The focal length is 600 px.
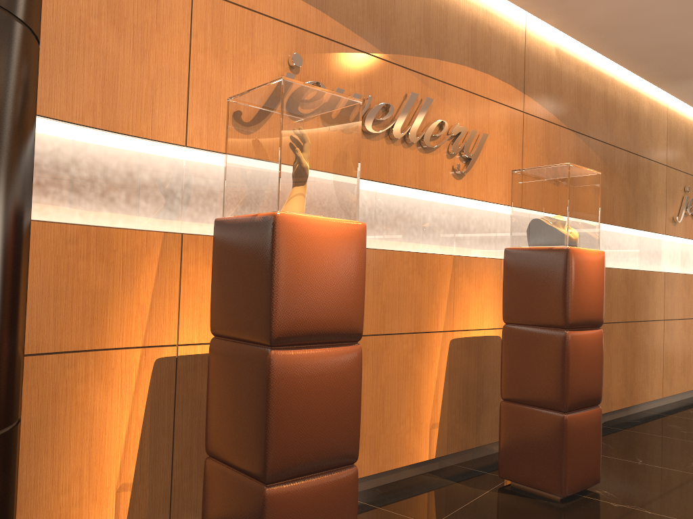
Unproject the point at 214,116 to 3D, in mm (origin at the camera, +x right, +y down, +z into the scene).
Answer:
(-631, -686, 2876)

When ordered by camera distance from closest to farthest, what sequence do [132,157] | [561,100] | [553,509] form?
1. [132,157]
2. [553,509]
3. [561,100]

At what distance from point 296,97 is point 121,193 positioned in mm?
905

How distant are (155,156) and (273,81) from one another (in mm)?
758

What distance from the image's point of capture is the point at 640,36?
4.88 metres

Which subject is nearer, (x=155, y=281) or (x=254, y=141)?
(x=254, y=141)

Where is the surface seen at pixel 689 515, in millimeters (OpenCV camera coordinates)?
(1931, 1440, 3374)

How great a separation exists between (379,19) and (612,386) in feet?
13.2

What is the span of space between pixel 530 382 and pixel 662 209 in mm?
3764

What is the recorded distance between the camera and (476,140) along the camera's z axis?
167 inches

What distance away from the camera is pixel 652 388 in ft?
20.4

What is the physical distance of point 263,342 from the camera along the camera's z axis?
2170 millimetres

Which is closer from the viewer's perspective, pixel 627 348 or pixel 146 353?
pixel 146 353

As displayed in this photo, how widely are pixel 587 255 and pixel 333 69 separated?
1866 millimetres

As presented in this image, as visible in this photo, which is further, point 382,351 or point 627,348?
point 627,348

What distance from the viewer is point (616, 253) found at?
18.7 ft

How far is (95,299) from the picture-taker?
248 cm

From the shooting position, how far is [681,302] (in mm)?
6752

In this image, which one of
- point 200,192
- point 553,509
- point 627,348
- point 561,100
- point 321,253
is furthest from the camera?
point 627,348

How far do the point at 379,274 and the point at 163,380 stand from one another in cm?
144

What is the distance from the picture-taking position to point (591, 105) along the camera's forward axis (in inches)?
211

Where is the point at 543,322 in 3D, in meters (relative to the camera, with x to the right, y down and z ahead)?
(1.19, 0.38, 3.62)

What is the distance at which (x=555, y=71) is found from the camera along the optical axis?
4949 millimetres
